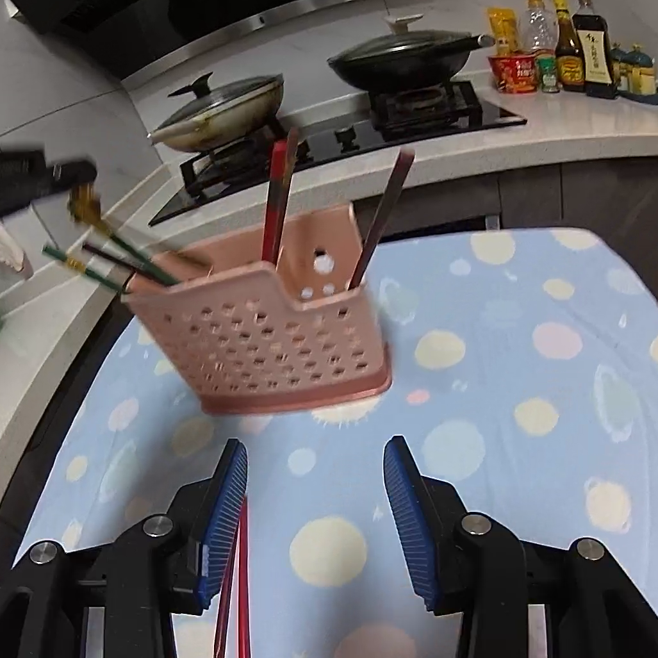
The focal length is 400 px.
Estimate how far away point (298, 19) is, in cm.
78.8
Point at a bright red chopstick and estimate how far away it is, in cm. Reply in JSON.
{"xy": [241, 559], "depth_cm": 25.4}
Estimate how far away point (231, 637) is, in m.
0.21
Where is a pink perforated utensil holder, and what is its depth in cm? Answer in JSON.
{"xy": [259, 336], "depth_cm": 29.1}
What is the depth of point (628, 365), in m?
0.25
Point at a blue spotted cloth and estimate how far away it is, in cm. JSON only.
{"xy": [548, 388], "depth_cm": 27.0}
